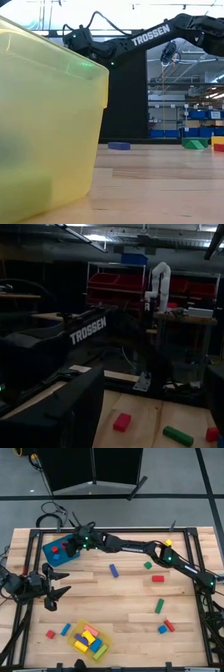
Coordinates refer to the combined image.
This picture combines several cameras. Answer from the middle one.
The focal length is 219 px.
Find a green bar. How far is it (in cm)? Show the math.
Position in the image: (177, 436)
Opposite edges: (163, 429), (193, 443)
Apparent span = √((193 − 163)² + (443 − 429)²) = 33 px
Real span ≈ 7.9 cm
Depth = focal length × real span ÷ apparent span = 219 × 7.9 ÷ 33 = 52.4 cm
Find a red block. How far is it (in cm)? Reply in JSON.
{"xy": [121, 422], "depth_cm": 56.8}
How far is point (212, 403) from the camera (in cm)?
9.9
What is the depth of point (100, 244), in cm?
485.7
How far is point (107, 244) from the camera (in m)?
4.856
